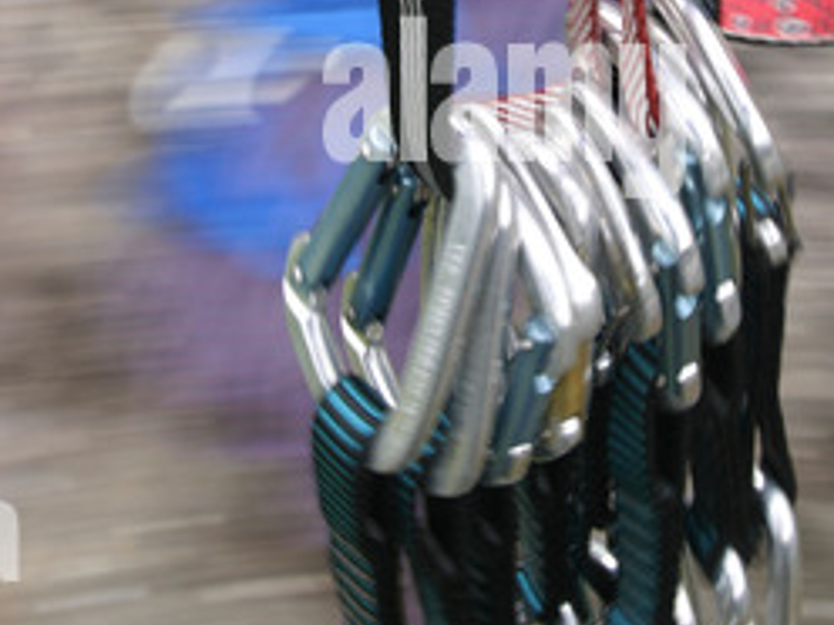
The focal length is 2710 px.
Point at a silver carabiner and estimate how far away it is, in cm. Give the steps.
Position in the image: (442, 317)
Edge pixels: (395, 472), (485, 156)
Span in the image = √((485 - 395)² + (472 - 156)²) = 329 px
Real span ≈ 9.2 cm
Distance = focal length · real span / span in the image = 2710 · 9.2 / 329 = 75.8 cm
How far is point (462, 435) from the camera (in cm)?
76.6
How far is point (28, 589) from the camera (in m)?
1.035
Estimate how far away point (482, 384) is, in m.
0.763
